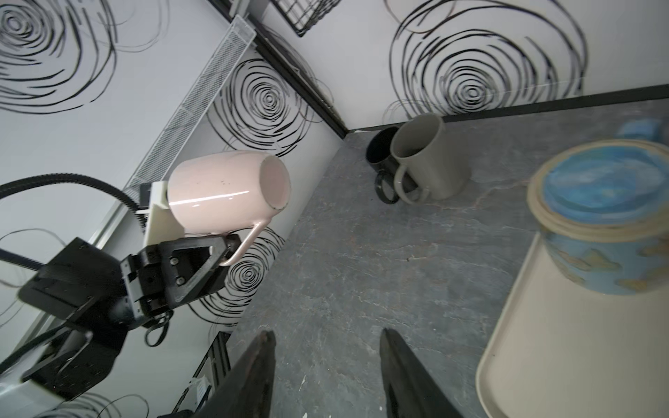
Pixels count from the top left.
Could you work out the distance between the surface at <570, 208> and the grey mug at <427, 159>? Report lengths in centimeters. Tell me briefly.
Answer:
Best guess: 17.3 centimetres.
I want to know how far the surface at <286, 141> is from the camera. Report lengths in centimeters. Answer in a sentence.
Answer:
That's 73.7 centimetres.
distance from camera to the surface at <283, 279>? Report lengths in centimeters. Answer in a sentence.
Answer:
I'd estimate 62.2 centimetres.
distance camera the black mug at <378, 148>
Report lengths in centimeters. Tell me briefly.
Answer:
Approximately 46.3 centimetres.
From this vantage point, how far off is the grey mug at <427, 159>? Report lengths in centimeters. Answer in a sentence.
Answer:
The depth is 33.1 centimetres.
Give the depth of the surface at <66, 81> relative to the camera. Report lengths in centimeters. Tell me briefly.
Answer:
47.8 centimetres, roughly.
